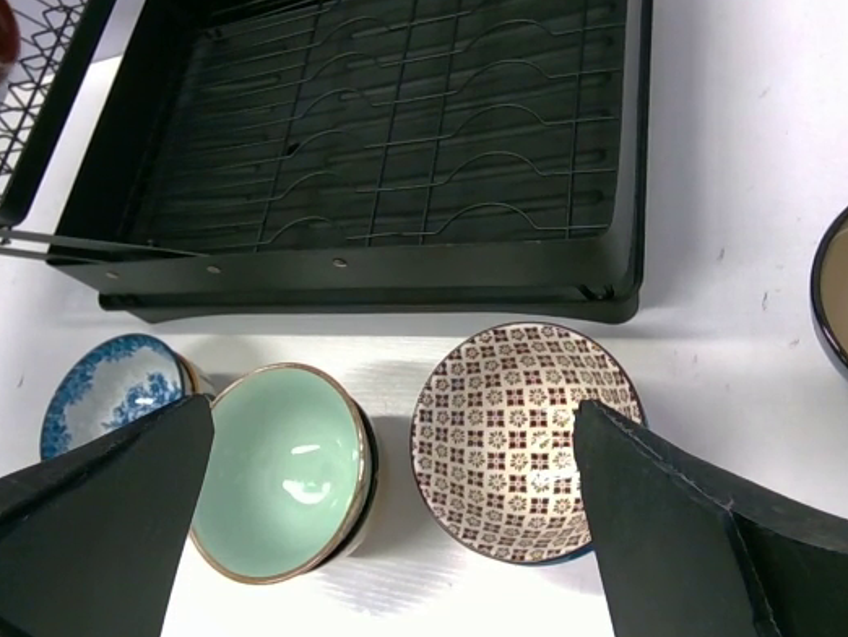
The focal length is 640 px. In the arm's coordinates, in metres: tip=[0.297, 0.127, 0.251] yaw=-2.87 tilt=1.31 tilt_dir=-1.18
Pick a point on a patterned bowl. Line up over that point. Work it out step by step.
Patterned bowl: pixel (493, 418)
Going straight down, the gripper lands at: (569, 518)
Offset right in the image ≈ -0.041 m
Offset up in the image ≈ 0.058 m
Image right, in the arm's axes = (cos(yaw), sin(yaw)) = (cos(-2.87), sin(-2.87)) = (-0.963, -0.268)
Image up, in the arm's axes = (-sin(yaw), cos(yaw)) = (0.268, -0.963)
Move = offset right × image right + offset up × image up = -0.041 × (-0.963, -0.268) + 0.058 × (0.268, -0.963) = (0.055, -0.045) m
Goal = tip + move = (0.297, 0.127) + (0.055, -0.045) = (0.352, 0.082) m
Length of the move = √(0.055² + (-0.045)²) = 0.071 m
Lined up before the move (within 0.02 m)? 0.071 ≥ 0.02, so no
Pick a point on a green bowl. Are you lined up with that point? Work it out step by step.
Green bowl: pixel (288, 481)
Going straight down, the gripper lands at: (569, 518)
Offset right in the image ≈ -0.168 m
Offset up in the image ≈ 0.029 m
Image right, in the arm's axes = (cos(yaw), sin(yaw)) = (cos(-2.87), sin(-2.87)) = (-0.963, -0.268)
Image up, in the arm's axes = (-sin(yaw), cos(yaw)) = (0.268, -0.963)
Move = offset right × image right + offset up × image up = -0.168 × (-0.963, -0.268) + 0.029 × (0.268, -0.963) = (0.170, 0.017) m
Goal = tip + move = (0.297, 0.127) + (0.170, 0.017) = (0.467, 0.144) m
Length of the move = √(0.170² + 0.017²) = 0.171 m
Lined up (within 0.02 m)? 0.171 ≥ 0.02, so no
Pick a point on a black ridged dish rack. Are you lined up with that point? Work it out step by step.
Black ridged dish rack: pixel (400, 129)
Going straight down, the gripper lands at: (569, 518)
Offset right in the image ≈ -0.103 m
Offset up in the image ≈ 0.289 m
Image right, in the arm's axes = (cos(yaw), sin(yaw)) = (cos(-2.87), sin(-2.87)) = (-0.963, -0.268)
Image up, in the arm's axes = (-sin(yaw), cos(yaw)) = (0.268, -0.963)
Move = offset right × image right + offset up × image up = -0.103 × (-0.963, -0.268) + 0.289 × (0.268, -0.963) = (0.177, -0.251) m
Goal = tip + move = (0.297, 0.127) + (0.177, -0.251) = (0.474, -0.124) m
Length of the move = √(0.177² + (-0.251)²) = 0.307 m
Lined up (within 0.02 m)? 0.307 ≥ 0.02, so no
